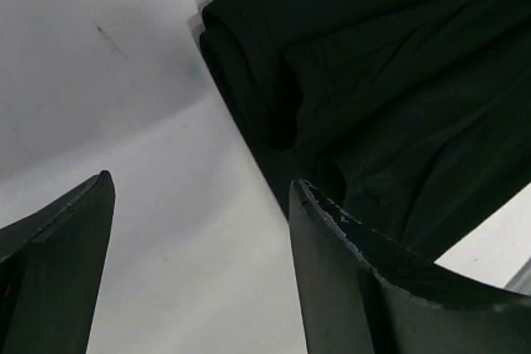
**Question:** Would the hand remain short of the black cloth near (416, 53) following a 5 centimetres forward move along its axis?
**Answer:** yep

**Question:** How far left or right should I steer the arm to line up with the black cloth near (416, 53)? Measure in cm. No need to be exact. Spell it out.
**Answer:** right: ten centimetres

